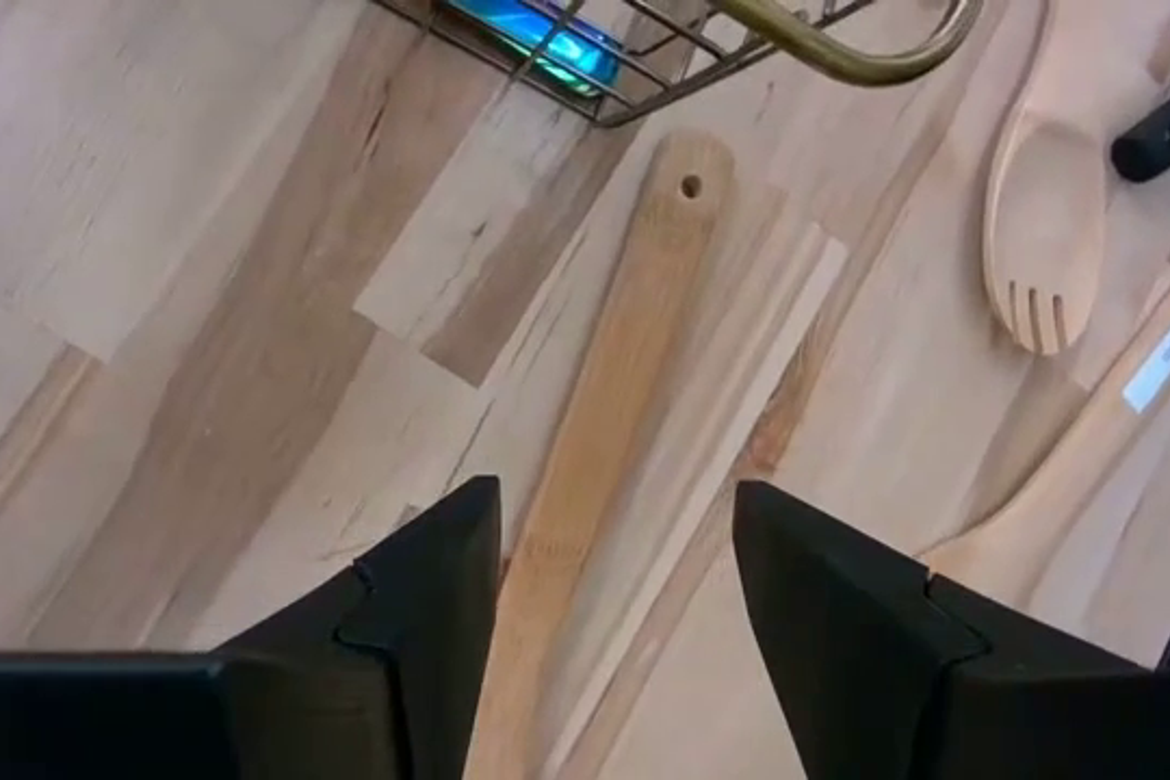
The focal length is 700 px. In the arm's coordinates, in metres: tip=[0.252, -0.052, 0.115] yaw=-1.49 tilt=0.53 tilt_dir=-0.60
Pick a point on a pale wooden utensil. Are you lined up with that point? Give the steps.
Pale wooden utensil: at (603, 434)
Spot straight below the gripper: (463, 477)
Offset right in the picture ≈ 0.043 m
Offset up in the picture ≈ 0.013 m
Picture right, in the arm's axes = (cos(yaw), sin(yaw)) = (cos(-1.49), sin(-1.49)) = (0.081, -0.997)
Picture up, in the arm's axes = (-sin(yaw), cos(yaw)) = (0.997, 0.081)
Move = offset right × picture right + offset up × picture up = 0.043 × (0.081, -0.997) + 0.013 × (0.997, 0.081) = (0.016, -0.042) m
Goal = tip + move = (0.252, -0.052) + (0.016, -0.042) = (0.268, -0.094) m
Length of the move = √(0.016² + (-0.042)²) = 0.045 m
Lined up (within 0.02 m)? 0.045 ≥ 0.02, so no
